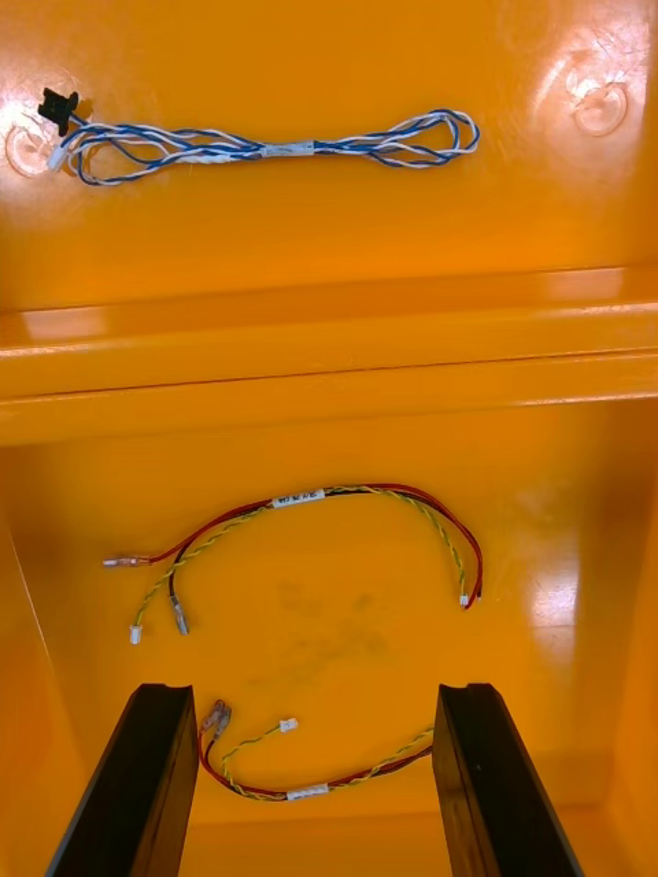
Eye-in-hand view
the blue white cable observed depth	196mm
